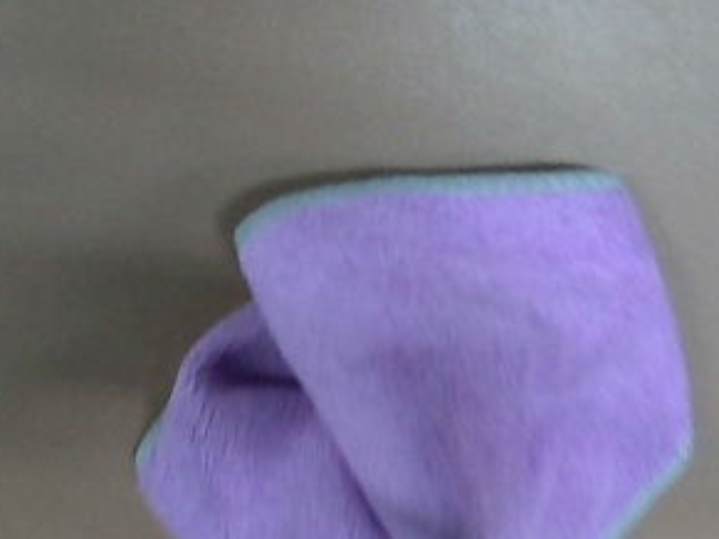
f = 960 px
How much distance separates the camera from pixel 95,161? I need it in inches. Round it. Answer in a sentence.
Along the camera's viewing axis, pixel 95,161 is 10in out.
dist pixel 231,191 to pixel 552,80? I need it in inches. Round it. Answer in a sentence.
The vector from pixel 231,191 to pixel 552,80 has a length of 3in.
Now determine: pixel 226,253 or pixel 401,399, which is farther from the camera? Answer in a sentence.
Of pixel 226,253 and pixel 401,399, the one sitting further away is pixel 226,253.
